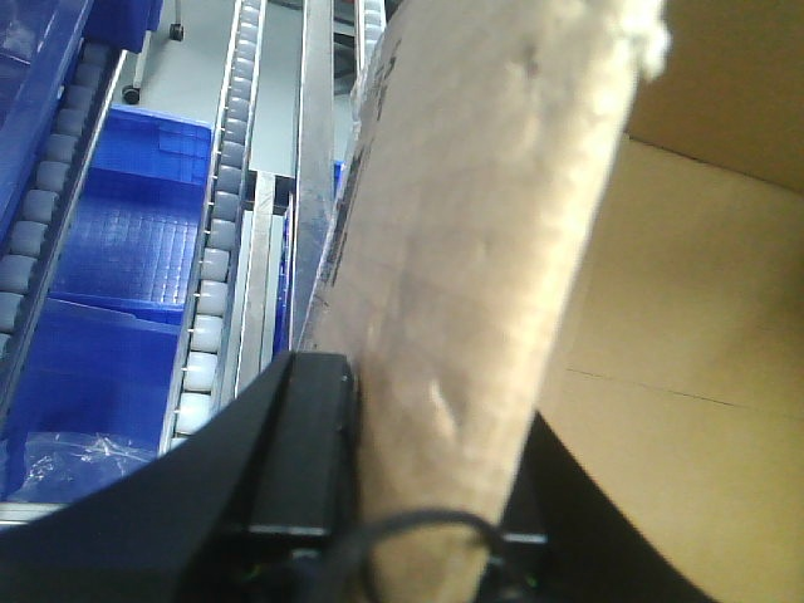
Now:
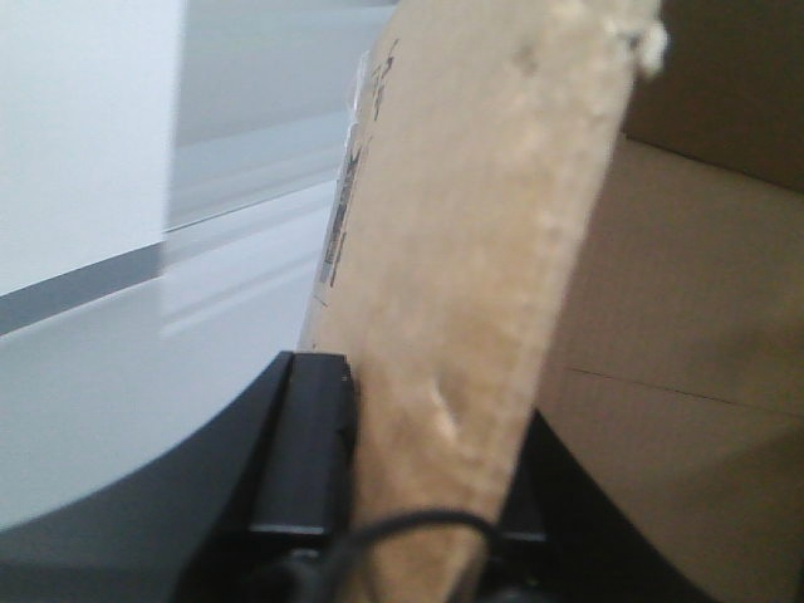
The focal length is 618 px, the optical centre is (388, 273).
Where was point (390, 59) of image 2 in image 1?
[392, 59]
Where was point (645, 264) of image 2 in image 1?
[644, 266]
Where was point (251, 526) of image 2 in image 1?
on the gripper
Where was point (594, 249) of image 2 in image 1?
[594, 250]
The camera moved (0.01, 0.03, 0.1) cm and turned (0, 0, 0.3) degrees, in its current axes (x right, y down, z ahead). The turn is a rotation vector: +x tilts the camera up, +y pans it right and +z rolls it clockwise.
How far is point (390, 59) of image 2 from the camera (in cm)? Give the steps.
Match in image 1: (392, 59)
Lens distortion: small
Corrected for the turn = (392, 59) rotated by (0, 0, -0.3) degrees = (391, 59)
Disparity in x = 391 - 390 = 1 px, too small to triangulate
Estimated depth ~ 18.3 cm
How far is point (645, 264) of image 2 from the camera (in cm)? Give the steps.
Match in image 1: (644, 266)
Lens distortion: small
Corrected for the turn = (644, 266) rotated by (0, 0, -0.3) degrees = (644, 265)
Disparity in x = 644 - 645 = -1 px, too small to triangulate
Estimated depth ~ 34.1 cm
